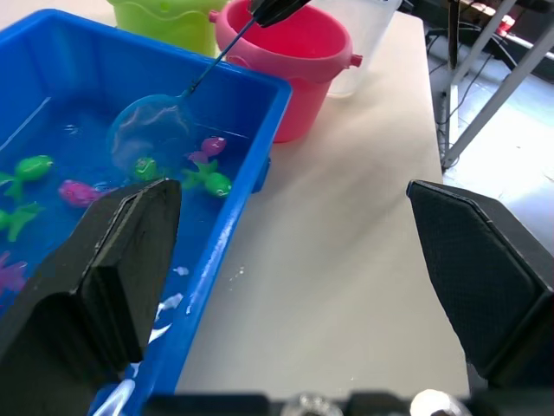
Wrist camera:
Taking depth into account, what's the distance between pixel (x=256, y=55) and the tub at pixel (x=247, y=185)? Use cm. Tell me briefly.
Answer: Approximately 11.7 centimetres.
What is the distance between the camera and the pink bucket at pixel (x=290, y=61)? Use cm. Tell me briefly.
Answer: About 25.7 centimetres from the camera.
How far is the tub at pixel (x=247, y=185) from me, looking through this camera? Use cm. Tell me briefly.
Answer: Roughly 19.2 centimetres from the viewpoint.
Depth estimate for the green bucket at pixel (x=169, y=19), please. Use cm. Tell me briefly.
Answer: It's 30.8 centimetres away.
